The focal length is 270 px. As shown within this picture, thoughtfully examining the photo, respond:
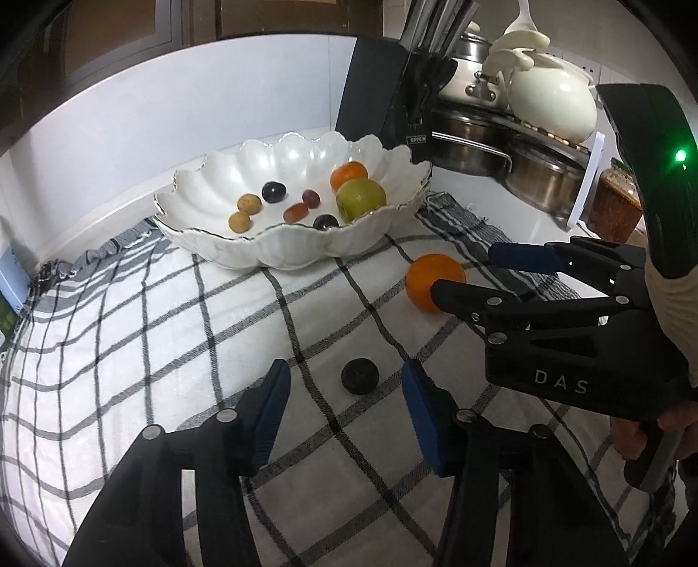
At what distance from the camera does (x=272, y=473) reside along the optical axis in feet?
0.387

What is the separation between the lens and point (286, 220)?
0.865 feet

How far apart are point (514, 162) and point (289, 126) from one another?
386mm

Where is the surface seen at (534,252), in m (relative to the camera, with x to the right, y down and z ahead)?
(0.123, -0.029, 0.142)

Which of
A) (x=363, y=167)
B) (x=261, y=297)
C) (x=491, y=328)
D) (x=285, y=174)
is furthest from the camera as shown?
(x=285, y=174)

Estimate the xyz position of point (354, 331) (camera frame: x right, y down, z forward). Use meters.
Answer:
(0.006, 0.024, 0.185)

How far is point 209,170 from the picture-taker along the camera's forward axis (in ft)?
0.946

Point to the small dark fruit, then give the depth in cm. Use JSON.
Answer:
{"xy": [359, 376], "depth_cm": 15.0}

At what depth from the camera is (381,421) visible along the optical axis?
0.141m

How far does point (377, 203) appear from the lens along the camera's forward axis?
0.232m

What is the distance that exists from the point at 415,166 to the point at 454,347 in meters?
0.195

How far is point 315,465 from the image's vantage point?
122 mm

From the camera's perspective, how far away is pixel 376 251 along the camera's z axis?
24.8 cm

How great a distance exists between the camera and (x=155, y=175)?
0.301 meters

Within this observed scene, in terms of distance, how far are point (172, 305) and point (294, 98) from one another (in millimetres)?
379

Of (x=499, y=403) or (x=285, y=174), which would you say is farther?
(x=285, y=174)

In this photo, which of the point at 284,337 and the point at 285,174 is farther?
the point at 285,174

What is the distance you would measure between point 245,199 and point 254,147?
121 millimetres
